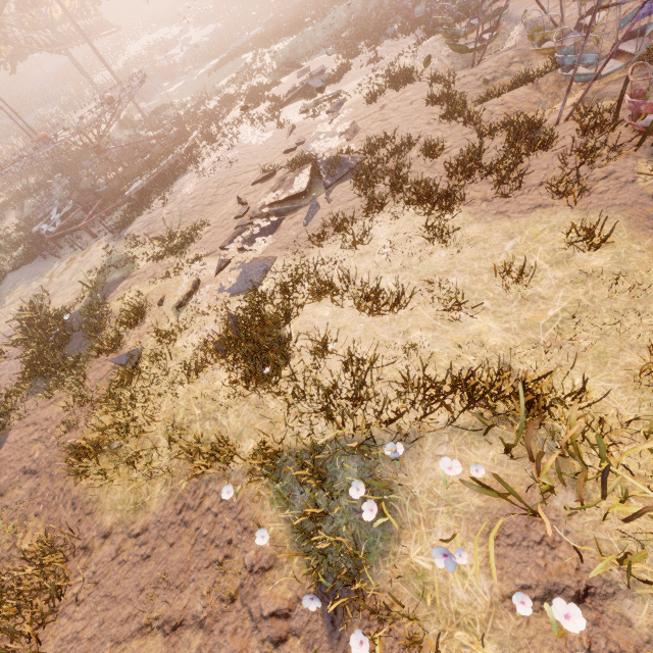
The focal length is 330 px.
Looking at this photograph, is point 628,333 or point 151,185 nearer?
point 628,333

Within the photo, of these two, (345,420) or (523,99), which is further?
(523,99)

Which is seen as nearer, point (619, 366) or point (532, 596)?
point (532, 596)

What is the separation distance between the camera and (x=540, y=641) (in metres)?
3.00

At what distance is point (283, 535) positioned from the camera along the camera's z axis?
457 centimetres

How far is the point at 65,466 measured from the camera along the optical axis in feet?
24.2

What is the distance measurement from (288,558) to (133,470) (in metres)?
3.76

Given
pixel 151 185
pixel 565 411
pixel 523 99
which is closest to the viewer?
pixel 565 411

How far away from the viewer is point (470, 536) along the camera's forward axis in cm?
364

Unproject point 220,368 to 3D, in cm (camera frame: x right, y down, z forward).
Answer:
(-223, 89, 689)

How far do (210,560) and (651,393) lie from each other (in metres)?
6.56

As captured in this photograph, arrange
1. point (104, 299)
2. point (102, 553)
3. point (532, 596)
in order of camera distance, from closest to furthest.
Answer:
point (532, 596) < point (102, 553) < point (104, 299)

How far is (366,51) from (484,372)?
21.5m

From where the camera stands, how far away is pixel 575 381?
454cm

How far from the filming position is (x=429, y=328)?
243 inches

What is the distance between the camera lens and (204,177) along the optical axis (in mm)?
15656

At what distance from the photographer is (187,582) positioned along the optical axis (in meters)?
4.92

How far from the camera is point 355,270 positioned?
7.95m

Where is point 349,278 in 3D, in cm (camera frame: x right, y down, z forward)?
(52, -110, 744)

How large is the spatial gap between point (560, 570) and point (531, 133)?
28.7ft

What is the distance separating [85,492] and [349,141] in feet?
43.6

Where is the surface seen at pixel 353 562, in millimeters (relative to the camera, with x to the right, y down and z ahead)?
(334, 2914, 4027)

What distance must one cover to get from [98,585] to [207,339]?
4.82m
